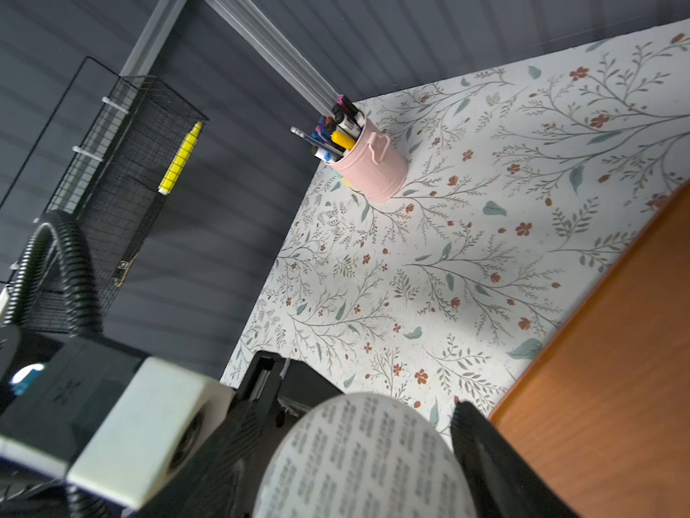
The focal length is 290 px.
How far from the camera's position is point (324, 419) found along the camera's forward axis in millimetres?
80

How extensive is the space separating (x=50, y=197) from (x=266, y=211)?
37.0cm

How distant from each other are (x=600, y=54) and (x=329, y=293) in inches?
18.76

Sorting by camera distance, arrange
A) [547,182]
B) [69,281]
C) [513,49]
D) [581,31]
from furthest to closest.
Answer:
[513,49] → [581,31] → [547,182] → [69,281]

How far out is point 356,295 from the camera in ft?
1.556

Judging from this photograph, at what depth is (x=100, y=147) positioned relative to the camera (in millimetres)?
509

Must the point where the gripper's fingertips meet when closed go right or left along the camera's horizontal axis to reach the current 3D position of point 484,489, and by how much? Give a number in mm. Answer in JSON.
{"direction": "right", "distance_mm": 32}

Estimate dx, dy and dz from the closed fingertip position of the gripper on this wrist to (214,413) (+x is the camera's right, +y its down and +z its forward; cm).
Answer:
(-4.7, -0.2, 0.2)

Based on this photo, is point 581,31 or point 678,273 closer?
point 678,273

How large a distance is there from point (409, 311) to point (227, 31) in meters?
0.633

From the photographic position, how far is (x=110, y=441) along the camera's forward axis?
0.248ft

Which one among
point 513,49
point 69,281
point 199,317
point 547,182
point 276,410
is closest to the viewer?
point 69,281

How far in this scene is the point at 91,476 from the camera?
7.2cm

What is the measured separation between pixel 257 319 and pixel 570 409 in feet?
1.921

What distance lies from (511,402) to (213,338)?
651mm

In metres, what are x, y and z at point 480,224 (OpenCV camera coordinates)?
(0.173, -0.041, 0.361)

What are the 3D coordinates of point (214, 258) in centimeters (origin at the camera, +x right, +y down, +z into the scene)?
(-29.6, -0.2, 67.8)

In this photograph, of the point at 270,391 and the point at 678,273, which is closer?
the point at 270,391

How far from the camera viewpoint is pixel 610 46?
1.040ft

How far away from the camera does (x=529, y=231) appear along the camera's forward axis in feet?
1.037

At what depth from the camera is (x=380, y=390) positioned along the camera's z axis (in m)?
0.383

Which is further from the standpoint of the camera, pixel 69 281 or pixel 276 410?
pixel 276 410

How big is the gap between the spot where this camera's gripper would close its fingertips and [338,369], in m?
0.369

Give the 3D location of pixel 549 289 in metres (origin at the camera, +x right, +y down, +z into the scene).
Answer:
(0.207, 0.029, 0.284)

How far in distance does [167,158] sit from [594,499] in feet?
2.379

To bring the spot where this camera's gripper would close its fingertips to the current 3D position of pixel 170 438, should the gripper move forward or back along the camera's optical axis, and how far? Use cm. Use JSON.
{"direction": "back", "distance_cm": 1.9}

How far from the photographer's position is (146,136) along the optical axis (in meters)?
0.545
